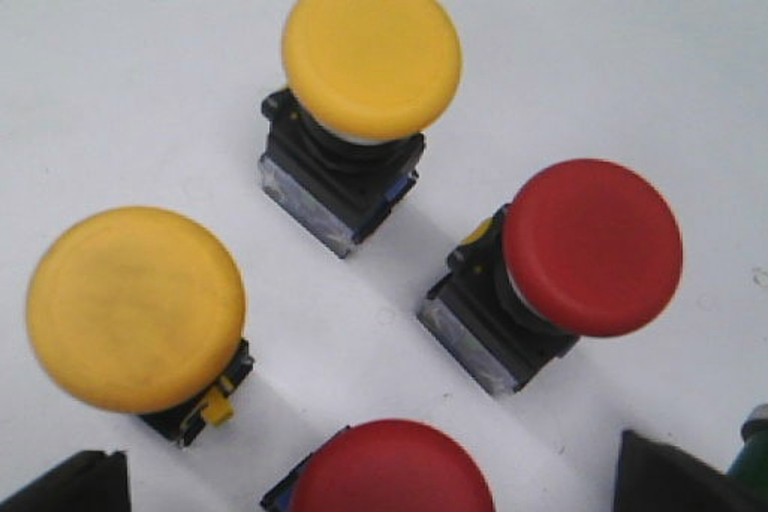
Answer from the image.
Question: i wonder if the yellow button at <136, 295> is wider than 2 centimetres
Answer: Yes.

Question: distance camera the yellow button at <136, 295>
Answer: 132 millimetres.

